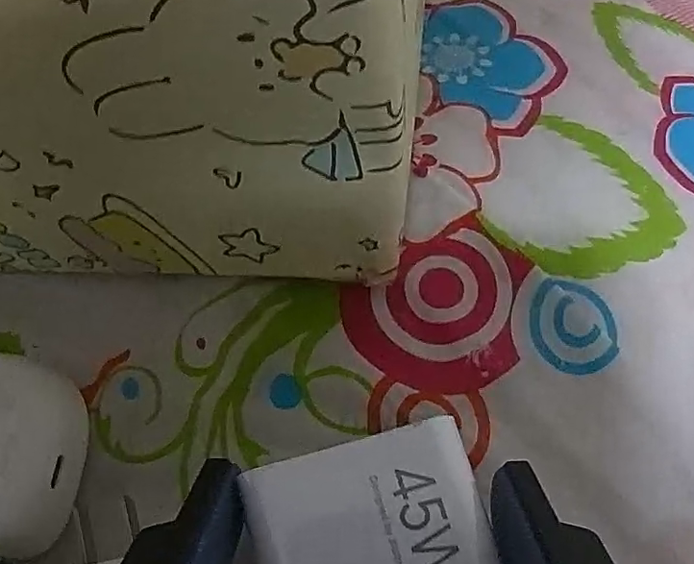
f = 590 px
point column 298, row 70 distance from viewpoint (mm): 91
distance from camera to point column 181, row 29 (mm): 84
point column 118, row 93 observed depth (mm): 96
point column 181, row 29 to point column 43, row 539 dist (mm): 118
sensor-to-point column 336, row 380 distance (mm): 145
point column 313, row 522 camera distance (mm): 96
